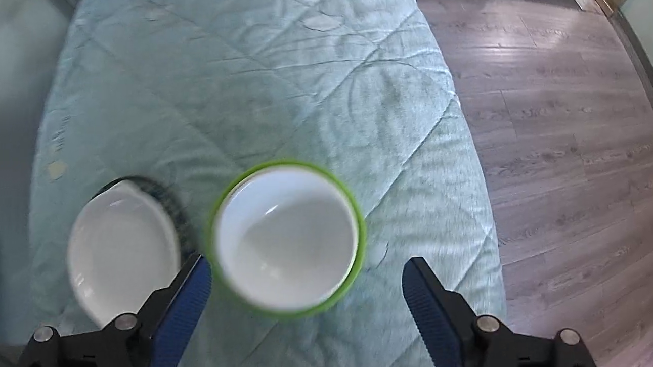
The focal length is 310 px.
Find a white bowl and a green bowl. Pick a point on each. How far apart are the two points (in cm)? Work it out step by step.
White bowl: pixel (289, 235), depth ≈ 25.0 cm
Green bowl: pixel (357, 215), depth ≈ 22.8 cm
Gap in the image plane ≈ 5.5 cm
Depth gap = 25.0 - 22.8 = 2.2 cm
Straight-line distance = √(gap in the image plane² + depth gap²) = √(5.5² + 2.2²) = 5.9 cm
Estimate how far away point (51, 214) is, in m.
0.330
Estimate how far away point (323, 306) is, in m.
0.216
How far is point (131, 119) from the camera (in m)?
0.348
